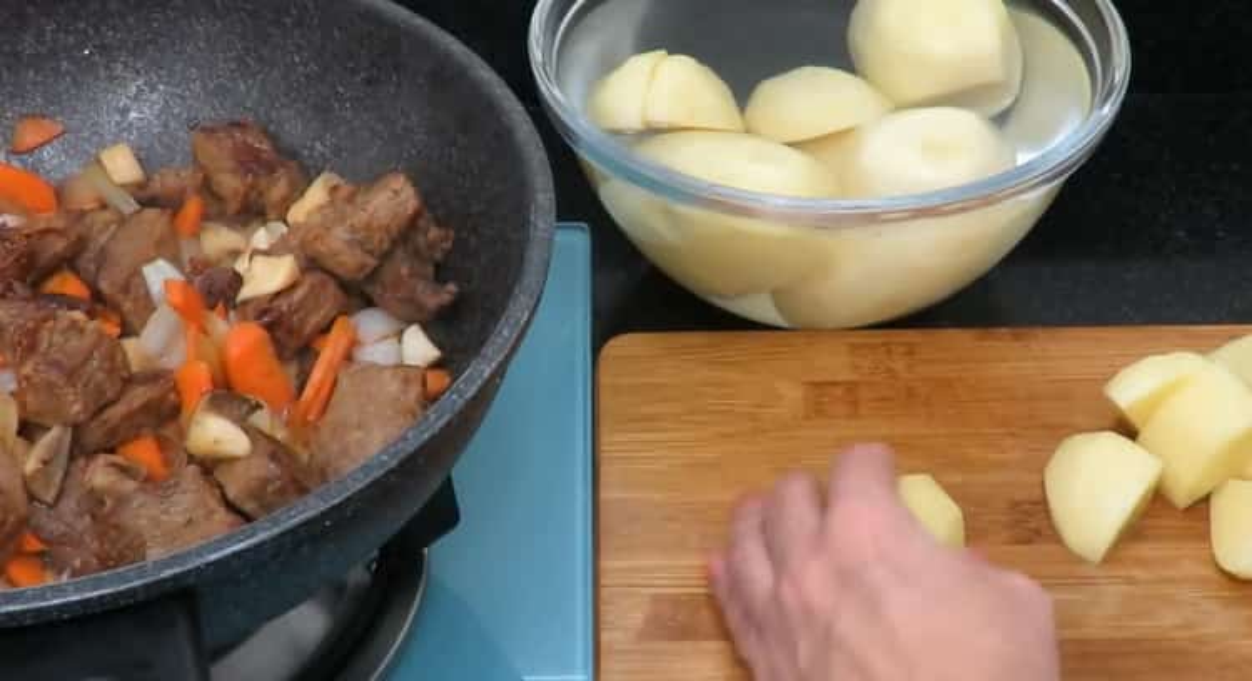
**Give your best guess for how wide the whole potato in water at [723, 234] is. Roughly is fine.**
6 cm

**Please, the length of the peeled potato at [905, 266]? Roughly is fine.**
11 cm

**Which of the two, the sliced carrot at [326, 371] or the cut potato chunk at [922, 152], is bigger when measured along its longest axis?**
the cut potato chunk

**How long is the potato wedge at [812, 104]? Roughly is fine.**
5 cm

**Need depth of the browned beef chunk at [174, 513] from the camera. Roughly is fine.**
62 cm

